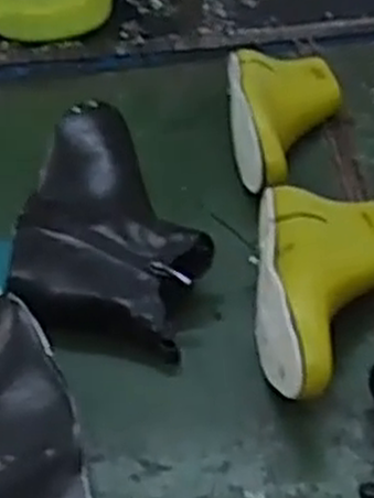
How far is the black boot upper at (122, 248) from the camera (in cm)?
77.5
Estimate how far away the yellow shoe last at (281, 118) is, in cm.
86.5
